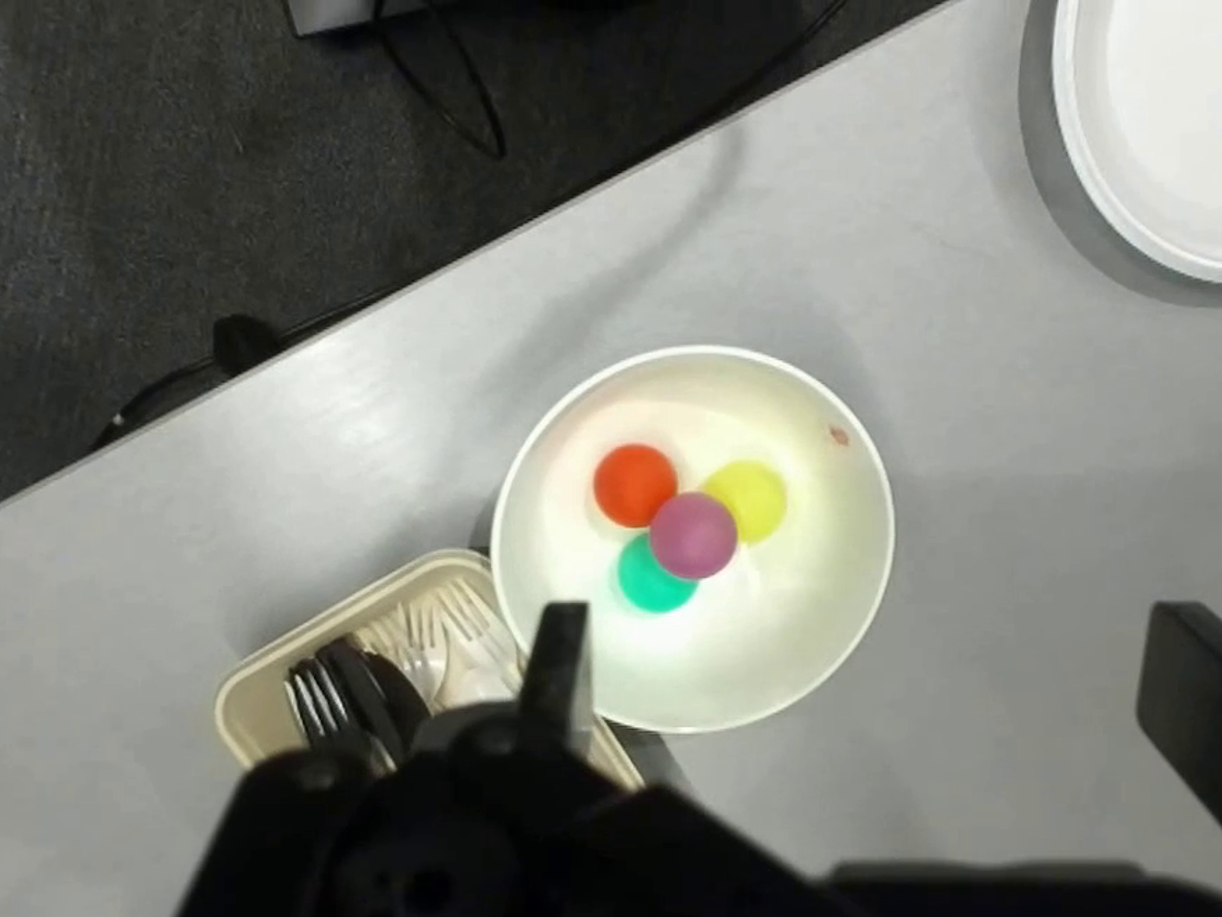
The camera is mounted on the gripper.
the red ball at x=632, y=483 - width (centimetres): 3.7
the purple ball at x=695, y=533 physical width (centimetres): 4.0
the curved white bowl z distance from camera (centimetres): 48.7
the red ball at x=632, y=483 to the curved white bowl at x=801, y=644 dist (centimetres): 11.1
